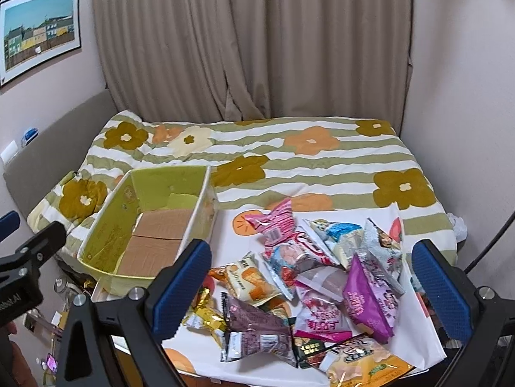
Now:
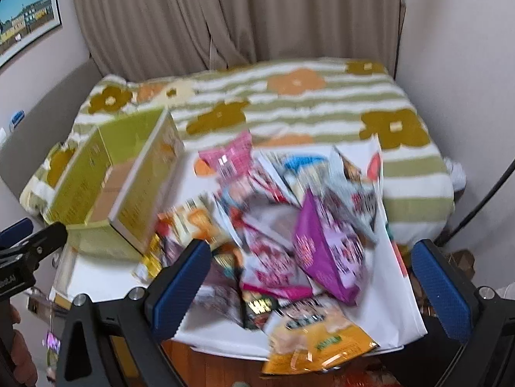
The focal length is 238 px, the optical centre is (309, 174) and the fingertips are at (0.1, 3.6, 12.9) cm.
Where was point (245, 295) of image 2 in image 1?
[297, 340]
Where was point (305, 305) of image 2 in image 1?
[354, 344]
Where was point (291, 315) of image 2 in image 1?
[347, 352]
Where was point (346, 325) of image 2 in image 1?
[388, 356]
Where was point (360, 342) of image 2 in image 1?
[400, 366]
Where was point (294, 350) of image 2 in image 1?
[352, 377]
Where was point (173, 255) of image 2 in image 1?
[236, 309]
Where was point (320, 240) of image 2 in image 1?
[368, 294]
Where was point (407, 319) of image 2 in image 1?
[431, 348]
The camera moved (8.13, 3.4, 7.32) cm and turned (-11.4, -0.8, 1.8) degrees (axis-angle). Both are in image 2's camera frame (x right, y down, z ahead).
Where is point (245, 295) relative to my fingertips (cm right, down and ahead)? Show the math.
In image 1: (297, 340)
Lens distortion: too large to triangulate
Depth ≈ 29.4 cm
Right of the camera ≈ -9.0 cm
Down from the camera ≈ 17.0 cm
From the fingertips = (right, down, depth) − fingertips = (-9.0, 17.0, 29.4) − (0.1, 3.6, 12.9) = (-9.1, 13.4, 16.5) cm
Between the fingers? no
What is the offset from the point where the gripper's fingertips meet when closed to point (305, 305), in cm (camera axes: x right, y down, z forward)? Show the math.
In image 1: (354, 344)
Lens distortion: too large to triangulate
Depth ≈ 24.2 cm
Right of the camera ≈ -0.5 cm
Down from the camera ≈ 15.0 cm
From the fingertips = (right, down, depth) − fingertips = (-0.5, 15.0, 24.2) − (0.1, 3.6, 12.9) = (-0.6, 11.4, 11.3) cm
Between the fingers? no
